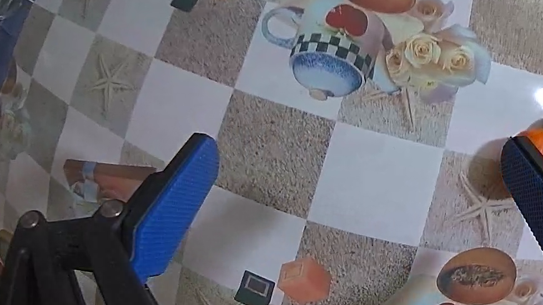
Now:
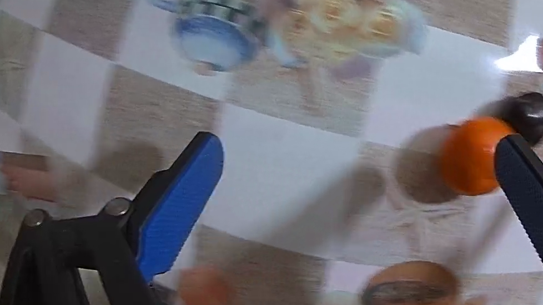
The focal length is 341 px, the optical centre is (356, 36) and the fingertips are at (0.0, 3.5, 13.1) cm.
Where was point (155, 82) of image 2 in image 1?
[272, 105]
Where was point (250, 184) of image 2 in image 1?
[353, 186]
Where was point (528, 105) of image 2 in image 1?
out of view
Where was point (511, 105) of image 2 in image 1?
out of view
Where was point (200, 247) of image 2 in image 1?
[304, 241]
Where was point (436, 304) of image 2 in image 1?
[497, 286]
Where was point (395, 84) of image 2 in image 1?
[468, 106]
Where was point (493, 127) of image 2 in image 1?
out of view
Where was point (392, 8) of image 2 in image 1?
[465, 48]
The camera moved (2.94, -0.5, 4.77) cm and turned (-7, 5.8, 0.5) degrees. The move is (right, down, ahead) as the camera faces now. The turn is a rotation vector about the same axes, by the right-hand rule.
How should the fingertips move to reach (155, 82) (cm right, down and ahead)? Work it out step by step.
In image 1: (272, 105)
Lens distortion: too large to triangulate
Estimated depth: about 14.3 cm
Right of the camera: about -9.7 cm
Down from the camera: about 2.3 cm
From the fingertips = (right, down, depth) - fingertips = (-9.7, 2.3, 14.3) - (0.0, 3.5, 13.1) = (-9.7, -1.2, 1.2) cm
Between the fingers? no
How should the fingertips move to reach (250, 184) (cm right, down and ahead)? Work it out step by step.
In image 1: (353, 186)
Lens distortion: too large to triangulate
Estimated depth: about 13.8 cm
Right of the camera: about -4.8 cm
Down from the camera: about 6.7 cm
From the fingertips = (right, down, depth) - fingertips = (-4.8, 6.7, 13.8) - (0.0, 3.5, 13.1) = (-4.8, 3.2, 0.7) cm
Between the fingers? no
